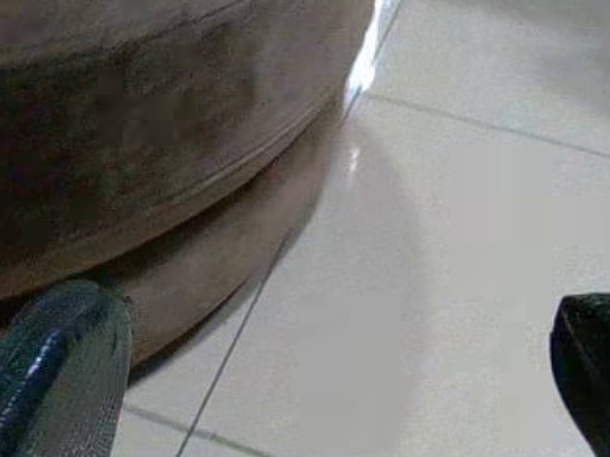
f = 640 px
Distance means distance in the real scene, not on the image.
### Measure how far the spot at 502,137 and the spot at 55,352 are from each other. Roughly is fine. Say it as you would aloud.
eight hundred fifty-five millimetres

### Measure how far the spot at 191,107 and the spot at 412,232 are from each other. Roughly is fine. Say it as you would aloud.
four hundred thirteen millimetres

### Measure how far the spot at 303,286 and the spot at 344,315 are from each other. Roughly is fine. Say it as you would aloud.
fifty-four millimetres

### How far off is the spot at 502,137 from whoever took this picture? Roughly is fine. Say it as you would aloud.
eight hundred sixty-three millimetres

### For this image, determine the depth of the spot at 412,232. Roughly is fine. Say it as you would aloud.
seven hundred thirty-one millimetres

### ok so the spot at 55,352 and the spot at 344,315, which one is further away from the camera in this shot
the spot at 344,315

### In terms of distance from the camera, does the spot at 191,107 exceed the spot at 262,402? Reply YES or NO.
NO

